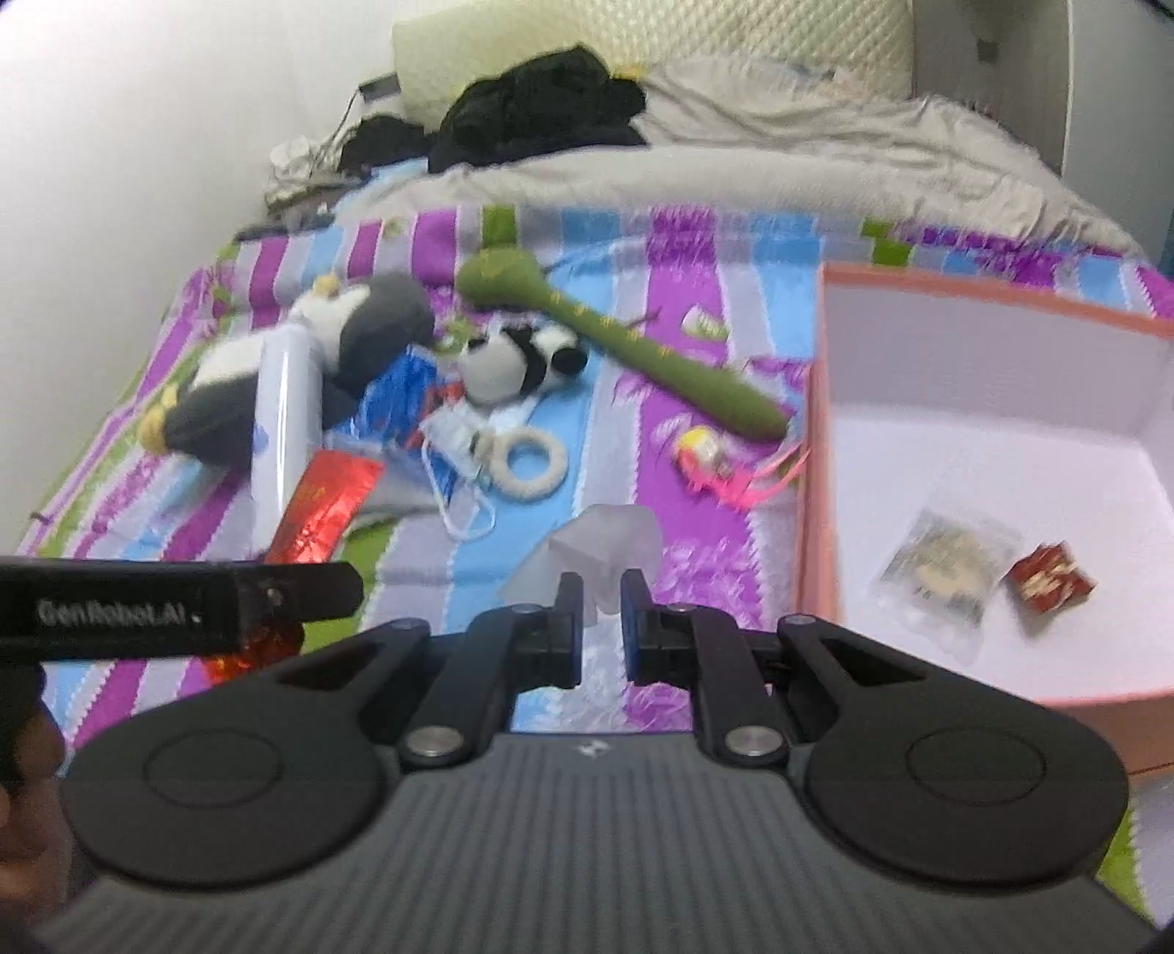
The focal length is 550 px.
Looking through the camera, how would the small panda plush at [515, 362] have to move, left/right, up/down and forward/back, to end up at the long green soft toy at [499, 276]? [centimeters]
left 4.1 cm; up 12.3 cm; forward 13.5 cm

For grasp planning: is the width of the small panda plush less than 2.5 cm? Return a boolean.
false

